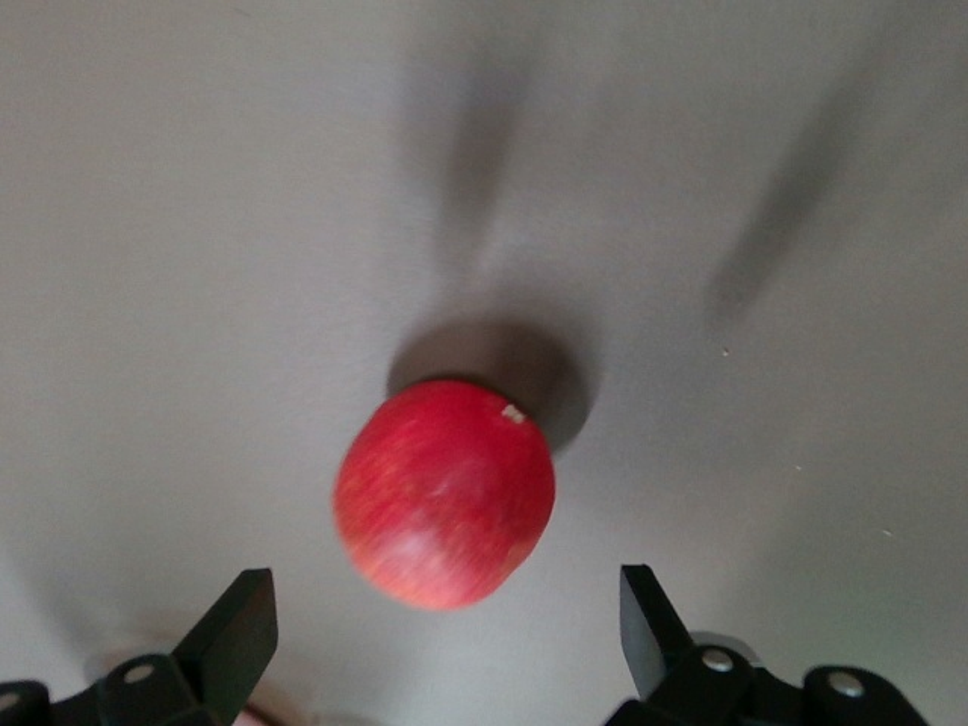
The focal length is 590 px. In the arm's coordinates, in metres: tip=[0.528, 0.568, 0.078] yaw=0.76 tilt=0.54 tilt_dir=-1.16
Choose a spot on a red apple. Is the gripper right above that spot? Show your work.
Red apple: at (445, 483)
Going straight down, the gripper lands at: (464, 524)
Error right in the image ≈ -0.007 m
Error up in the image ≈ 0.009 m
Image right, in the arm's axes = (cos(yaw), sin(yaw)) = (cos(0.76), sin(0.76)) = (0.725, 0.689)
Image up, in the arm's axes = (-sin(yaw), cos(yaw)) = (-0.689, 0.725)
Move = error right × image right + error up × image up = -0.007 × (0.725, 0.689) + 0.009 × (-0.689, 0.725) = (-0.011, 0.002) m
Target = tip + move = (0.528, 0.568) + (-0.011, 0.002) = (0.517, 0.570) m
Distance to move = √((-0.011)² + 0.002²) = 0.011 m
Lined up (within 0.02 m)? 0.011 < 0.02, so yes
